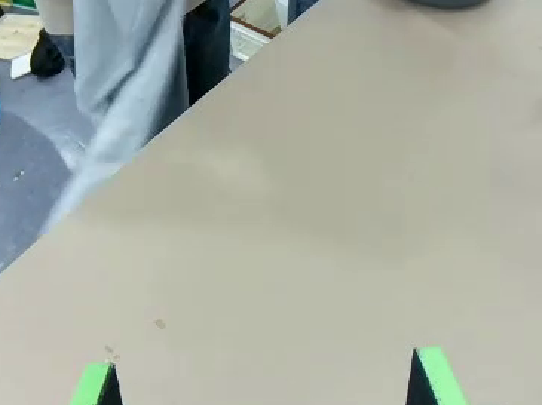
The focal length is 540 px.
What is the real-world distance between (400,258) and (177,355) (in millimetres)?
240

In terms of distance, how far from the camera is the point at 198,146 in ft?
2.06

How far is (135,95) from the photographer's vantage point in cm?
74.9

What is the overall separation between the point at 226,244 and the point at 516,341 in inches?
12.25

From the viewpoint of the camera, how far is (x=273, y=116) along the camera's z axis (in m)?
0.64

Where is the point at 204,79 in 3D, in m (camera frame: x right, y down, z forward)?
(-0.125, -0.235, 0.998)

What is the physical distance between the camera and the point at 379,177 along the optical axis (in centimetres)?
58.1

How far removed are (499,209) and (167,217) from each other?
363 mm

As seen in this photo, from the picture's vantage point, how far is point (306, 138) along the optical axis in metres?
0.62

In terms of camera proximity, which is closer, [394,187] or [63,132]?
[394,187]

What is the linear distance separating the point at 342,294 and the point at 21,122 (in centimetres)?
180.9

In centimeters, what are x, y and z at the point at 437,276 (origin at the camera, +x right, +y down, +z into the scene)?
(16.7, 7.3, 51.6)

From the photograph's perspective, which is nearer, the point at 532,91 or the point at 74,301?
the point at 74,301

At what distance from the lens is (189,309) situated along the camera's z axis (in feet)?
1.72

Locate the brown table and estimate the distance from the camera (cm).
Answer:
(409,172), 58.1 cm

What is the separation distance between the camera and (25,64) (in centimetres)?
213.6

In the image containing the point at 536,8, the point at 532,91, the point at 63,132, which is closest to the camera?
the point at 532,91

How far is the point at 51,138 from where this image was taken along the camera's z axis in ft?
6.16
